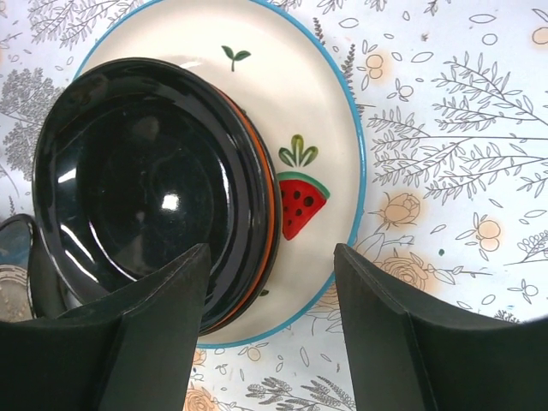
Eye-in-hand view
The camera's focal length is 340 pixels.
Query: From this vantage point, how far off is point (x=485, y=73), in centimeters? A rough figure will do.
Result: About 17 cm
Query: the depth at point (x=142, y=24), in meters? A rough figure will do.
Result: About 0.20 m
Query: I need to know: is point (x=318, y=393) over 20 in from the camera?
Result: No
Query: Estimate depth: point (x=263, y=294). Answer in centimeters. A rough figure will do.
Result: About 19 cm
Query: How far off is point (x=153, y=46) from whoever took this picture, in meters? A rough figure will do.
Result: About 0.20 m
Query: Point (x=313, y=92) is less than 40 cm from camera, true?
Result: Yes
